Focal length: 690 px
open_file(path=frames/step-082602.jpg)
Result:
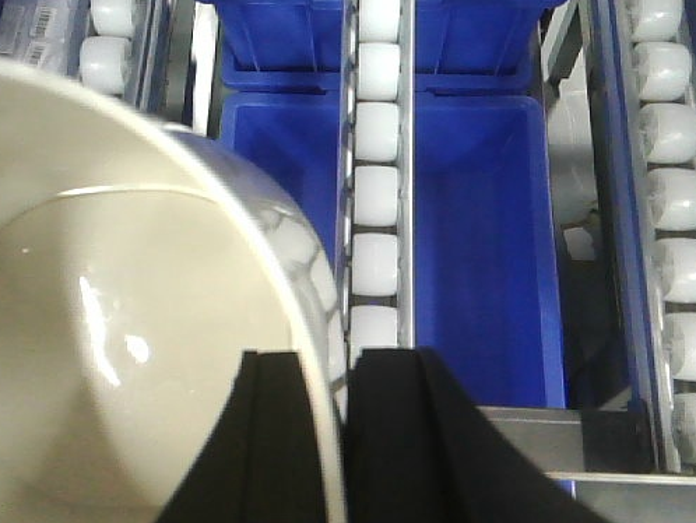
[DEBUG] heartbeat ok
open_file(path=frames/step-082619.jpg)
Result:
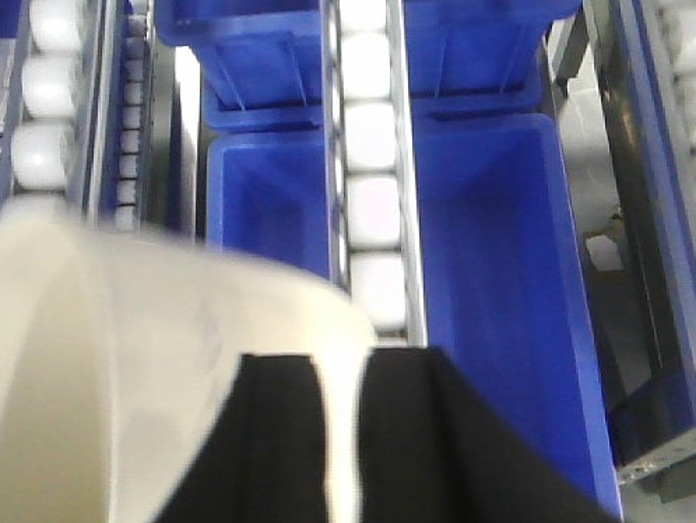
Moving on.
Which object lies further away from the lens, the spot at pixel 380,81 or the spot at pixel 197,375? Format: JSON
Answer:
{"value": "spot at pixel 380,81"}
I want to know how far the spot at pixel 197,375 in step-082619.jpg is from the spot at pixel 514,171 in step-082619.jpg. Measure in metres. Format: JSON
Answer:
{"value_m": 0.671}
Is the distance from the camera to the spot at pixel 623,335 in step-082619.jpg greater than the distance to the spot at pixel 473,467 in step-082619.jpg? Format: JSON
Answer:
{"value": true}
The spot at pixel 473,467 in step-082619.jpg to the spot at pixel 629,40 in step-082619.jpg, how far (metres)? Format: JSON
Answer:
{"value_m": 0.307}
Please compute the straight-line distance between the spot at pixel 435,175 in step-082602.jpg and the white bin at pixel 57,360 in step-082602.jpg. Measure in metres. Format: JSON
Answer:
{"value_m": 0.758}
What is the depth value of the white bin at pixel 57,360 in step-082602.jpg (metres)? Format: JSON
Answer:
{"value_m": 0.179}
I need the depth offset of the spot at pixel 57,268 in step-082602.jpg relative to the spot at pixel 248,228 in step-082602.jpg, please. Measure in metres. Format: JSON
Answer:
{"value_m": 0.074}
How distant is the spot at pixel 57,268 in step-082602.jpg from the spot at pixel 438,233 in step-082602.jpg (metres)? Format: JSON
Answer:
{"value_m": 0.736}
